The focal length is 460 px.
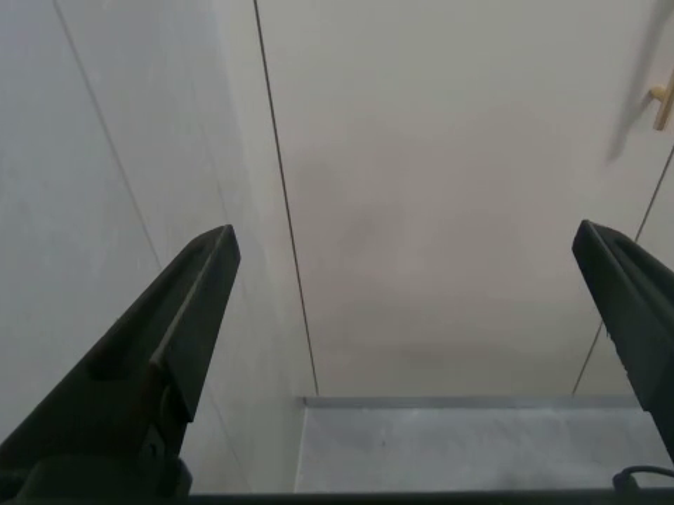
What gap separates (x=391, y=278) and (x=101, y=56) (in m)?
0.379

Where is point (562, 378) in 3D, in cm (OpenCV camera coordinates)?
(33.9, 18.9, 65.5)

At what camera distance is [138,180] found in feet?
0.840

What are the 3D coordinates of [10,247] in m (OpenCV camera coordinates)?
(-0.117, -0.002, 0.173)

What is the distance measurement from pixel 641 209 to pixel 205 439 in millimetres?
485

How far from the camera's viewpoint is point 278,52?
15.01 inches

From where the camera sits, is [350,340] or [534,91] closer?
[534,91]

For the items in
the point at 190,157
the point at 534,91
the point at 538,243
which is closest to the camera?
the point at 190,157

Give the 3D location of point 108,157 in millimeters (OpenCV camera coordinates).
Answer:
(-110, -46, 231)

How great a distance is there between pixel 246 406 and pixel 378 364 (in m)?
0.233

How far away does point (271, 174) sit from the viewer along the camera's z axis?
453 millimetres

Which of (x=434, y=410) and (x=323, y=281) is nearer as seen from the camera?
(x=323, y=281)

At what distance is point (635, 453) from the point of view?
2.225 feet

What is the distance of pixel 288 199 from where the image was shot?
47.2cm

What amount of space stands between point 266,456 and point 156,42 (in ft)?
1.456

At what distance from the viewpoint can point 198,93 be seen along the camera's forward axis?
1.092 feet

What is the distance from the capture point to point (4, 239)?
0.170 metres

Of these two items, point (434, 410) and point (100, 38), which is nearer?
point (100, 38)

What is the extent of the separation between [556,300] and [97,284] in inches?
20.26

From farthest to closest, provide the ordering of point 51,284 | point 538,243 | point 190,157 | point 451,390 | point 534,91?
point 451,390 → point 538,243 → point 534,91 → point 190,157 → point 51,284

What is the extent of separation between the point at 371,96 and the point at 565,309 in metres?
0.374

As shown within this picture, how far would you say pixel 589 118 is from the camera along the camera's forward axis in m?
0.411

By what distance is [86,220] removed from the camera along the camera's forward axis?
214mm
